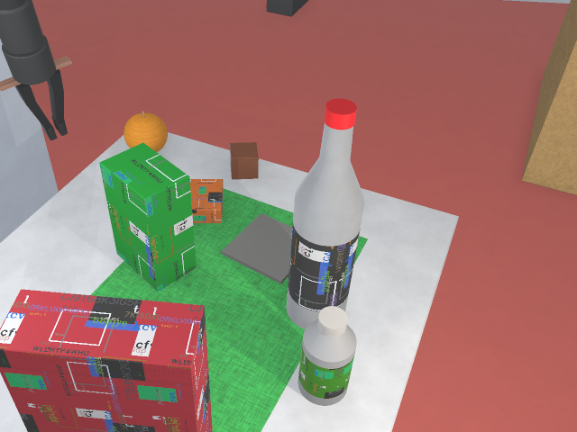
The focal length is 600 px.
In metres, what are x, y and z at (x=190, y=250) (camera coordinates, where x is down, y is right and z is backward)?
(0.046, -0.129, -0.790)

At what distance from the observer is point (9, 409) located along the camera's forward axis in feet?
2.123

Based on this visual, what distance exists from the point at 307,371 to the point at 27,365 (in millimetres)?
297

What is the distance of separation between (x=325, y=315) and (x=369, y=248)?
0.268 meters

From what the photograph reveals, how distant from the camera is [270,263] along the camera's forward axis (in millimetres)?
826

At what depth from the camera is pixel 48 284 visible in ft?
2.570

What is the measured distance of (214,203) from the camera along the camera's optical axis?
881mm

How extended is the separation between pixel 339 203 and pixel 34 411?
343 mm

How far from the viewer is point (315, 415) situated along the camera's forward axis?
2.179ft

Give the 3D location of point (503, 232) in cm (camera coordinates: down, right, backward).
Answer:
(5.1, 65.5, -185.2)

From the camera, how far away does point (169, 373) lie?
0.449 m

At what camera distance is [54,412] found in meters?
0.499

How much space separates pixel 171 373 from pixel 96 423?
111 millimetres

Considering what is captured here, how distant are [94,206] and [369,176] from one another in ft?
4.147

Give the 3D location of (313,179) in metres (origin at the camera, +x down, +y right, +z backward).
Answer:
(-0.038, 0.026, -0.624)

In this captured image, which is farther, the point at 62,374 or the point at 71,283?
the point at 71,283

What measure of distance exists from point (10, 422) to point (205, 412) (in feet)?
0.800

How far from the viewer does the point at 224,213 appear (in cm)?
90.7

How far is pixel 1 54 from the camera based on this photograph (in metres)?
1.056
